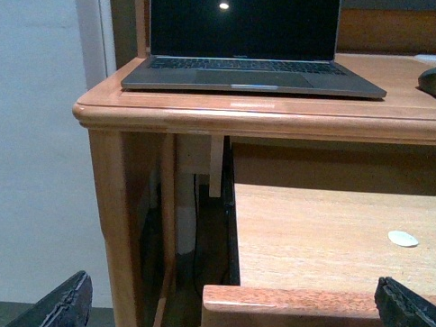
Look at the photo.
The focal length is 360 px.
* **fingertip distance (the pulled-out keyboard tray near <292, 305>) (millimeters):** 129
